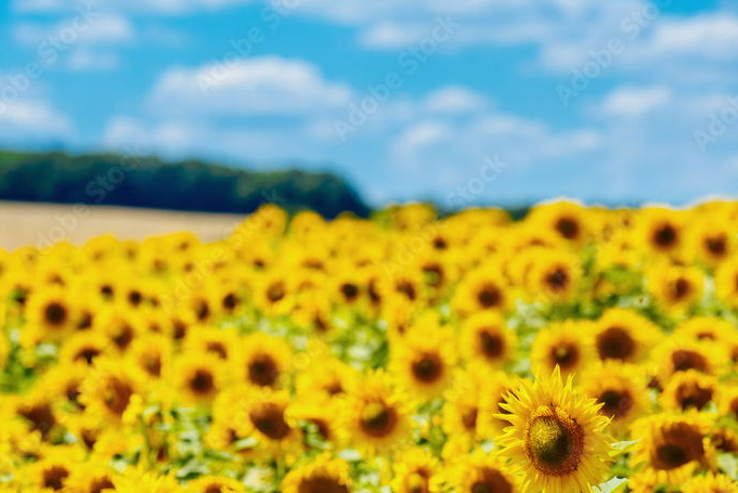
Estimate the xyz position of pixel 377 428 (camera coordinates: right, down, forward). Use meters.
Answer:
(0.04, 0.84, 4.48)

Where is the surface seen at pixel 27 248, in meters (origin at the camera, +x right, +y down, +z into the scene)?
(-3.32, 0.02, 9.29)

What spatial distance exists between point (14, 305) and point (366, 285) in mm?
2655

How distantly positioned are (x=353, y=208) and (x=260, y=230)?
2026 centimetres

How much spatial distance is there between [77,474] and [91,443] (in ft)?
3.70

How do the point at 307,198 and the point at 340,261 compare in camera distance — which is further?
the point at 307,198

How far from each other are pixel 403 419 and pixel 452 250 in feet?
11.2

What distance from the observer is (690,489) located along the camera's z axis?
12.0ft

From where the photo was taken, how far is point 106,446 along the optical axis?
4.61 meters

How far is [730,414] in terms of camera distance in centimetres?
446

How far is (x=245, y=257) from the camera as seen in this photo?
8.63 metres

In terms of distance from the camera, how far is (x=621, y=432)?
437 cm

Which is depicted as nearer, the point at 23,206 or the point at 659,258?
the point at 659,258

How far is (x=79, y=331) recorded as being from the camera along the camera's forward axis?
6719 millimetres

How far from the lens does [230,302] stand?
7.20 metres

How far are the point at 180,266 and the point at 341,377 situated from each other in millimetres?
3952

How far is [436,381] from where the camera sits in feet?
17.3

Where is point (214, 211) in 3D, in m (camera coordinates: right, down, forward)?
(-6.91, -1.55, 42.97)

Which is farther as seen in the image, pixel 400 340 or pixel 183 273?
pixel 183 273

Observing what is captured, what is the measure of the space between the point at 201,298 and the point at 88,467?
3219 mm

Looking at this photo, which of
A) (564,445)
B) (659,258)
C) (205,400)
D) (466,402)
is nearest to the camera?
(564,445)

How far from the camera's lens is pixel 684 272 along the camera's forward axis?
6.46m

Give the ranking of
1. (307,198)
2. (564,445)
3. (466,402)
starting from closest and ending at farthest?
(564,445), (466,402), (307,198)
